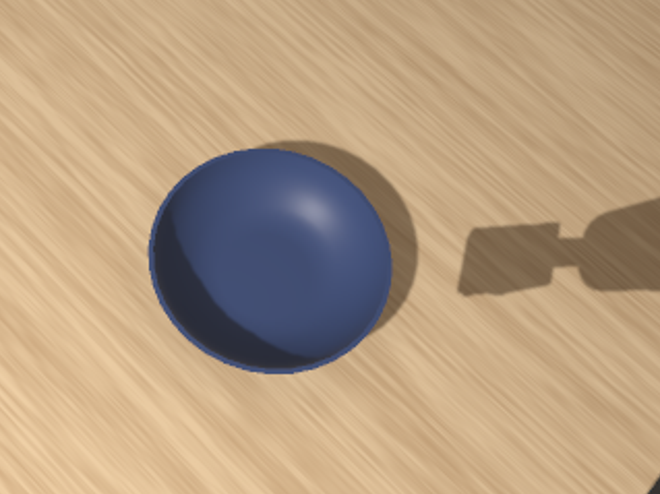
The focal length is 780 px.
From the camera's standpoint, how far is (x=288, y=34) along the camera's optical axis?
571 mm

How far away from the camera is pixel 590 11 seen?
64.0 cm

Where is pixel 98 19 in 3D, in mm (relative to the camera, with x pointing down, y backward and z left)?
(-161, -543, 164)

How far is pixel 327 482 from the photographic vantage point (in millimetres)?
445

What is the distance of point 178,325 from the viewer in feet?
1.399

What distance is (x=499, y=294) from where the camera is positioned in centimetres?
51.9

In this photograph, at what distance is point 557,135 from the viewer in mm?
583

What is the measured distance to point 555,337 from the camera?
51.5cm

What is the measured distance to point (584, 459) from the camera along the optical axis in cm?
48.5
